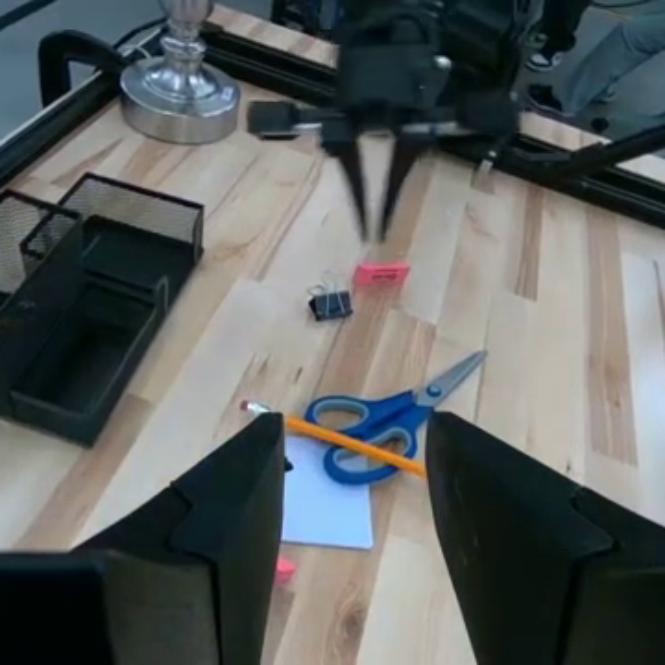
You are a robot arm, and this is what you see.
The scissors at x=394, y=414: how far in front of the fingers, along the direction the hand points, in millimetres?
The scissors at x=394, y=414 is 297 millimetres ahead.
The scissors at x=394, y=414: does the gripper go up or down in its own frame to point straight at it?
In the tool frame, pointing straight at the scissors at x=394, y=414 requires the gripper to move down.
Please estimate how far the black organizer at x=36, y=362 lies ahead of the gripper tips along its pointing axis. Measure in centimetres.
26.8 centimetres.
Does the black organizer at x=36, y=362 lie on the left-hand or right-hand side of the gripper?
I'm going with left.
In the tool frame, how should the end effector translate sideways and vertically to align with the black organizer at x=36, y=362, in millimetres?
Shift 189 millimetres to the left and 94 millimetres down.
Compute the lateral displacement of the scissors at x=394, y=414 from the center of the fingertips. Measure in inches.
I'd say 2.1 inches to the right.
